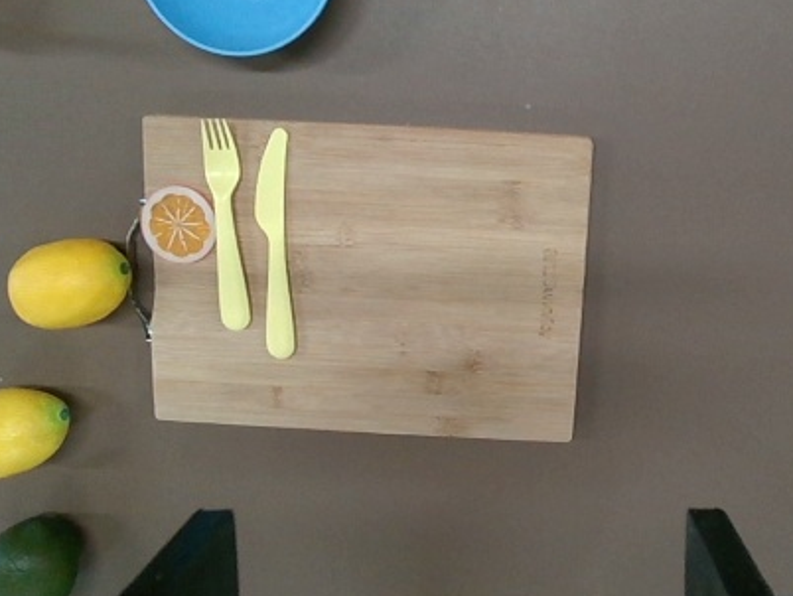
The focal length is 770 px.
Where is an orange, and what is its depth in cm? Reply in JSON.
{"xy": [178, 220], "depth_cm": 56.2}
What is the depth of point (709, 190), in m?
0.575
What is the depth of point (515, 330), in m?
0.583
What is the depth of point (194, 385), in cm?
59.5
